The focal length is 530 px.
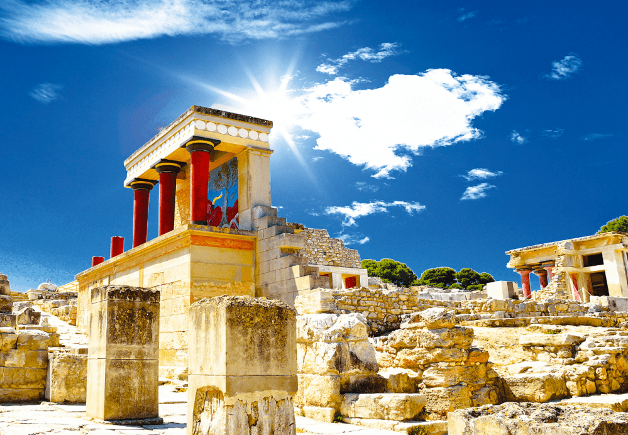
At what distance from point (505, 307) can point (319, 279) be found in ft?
21.4

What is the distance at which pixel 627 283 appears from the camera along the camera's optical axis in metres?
25.9

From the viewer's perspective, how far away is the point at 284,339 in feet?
15.8

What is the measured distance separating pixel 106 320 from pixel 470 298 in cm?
1394

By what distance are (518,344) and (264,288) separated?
5.93 meters

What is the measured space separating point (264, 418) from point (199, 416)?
601mm

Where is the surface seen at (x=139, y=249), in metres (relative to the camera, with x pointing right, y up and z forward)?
(-4.74, -0.86, 14.39)

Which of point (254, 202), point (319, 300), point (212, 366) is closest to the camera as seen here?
point (212, 366)

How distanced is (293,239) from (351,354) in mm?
5634

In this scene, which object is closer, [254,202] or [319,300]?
[319,300]

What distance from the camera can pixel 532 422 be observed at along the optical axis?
3320 mm

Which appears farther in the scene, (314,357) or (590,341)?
(590,341)

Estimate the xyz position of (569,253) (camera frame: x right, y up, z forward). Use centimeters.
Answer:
(1309, -182, 2725)

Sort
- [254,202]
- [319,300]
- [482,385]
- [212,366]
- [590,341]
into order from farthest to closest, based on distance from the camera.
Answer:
[254,202], [319,300], [590,341], [482,385], [212,366]

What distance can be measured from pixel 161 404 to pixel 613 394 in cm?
662

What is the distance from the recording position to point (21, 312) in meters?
12.7

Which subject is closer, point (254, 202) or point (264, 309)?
point (264, 309)

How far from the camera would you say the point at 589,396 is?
291 inches

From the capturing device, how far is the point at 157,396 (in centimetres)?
667

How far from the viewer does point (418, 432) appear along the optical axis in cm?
582

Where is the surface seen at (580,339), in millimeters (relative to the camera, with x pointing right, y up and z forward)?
(4389, -2015, 8745)

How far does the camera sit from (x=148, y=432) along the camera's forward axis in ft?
18.4

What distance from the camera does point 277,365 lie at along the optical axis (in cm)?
473
